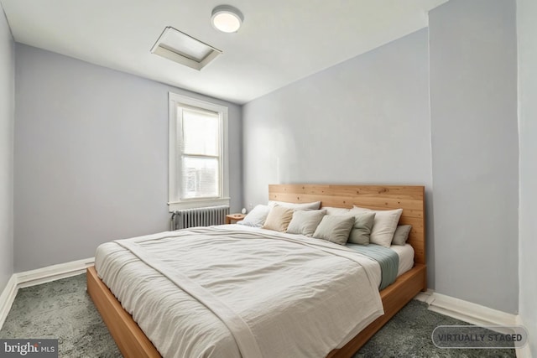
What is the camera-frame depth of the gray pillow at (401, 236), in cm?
230.7
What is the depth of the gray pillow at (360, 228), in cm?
231.2
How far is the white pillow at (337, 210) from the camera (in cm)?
278.1
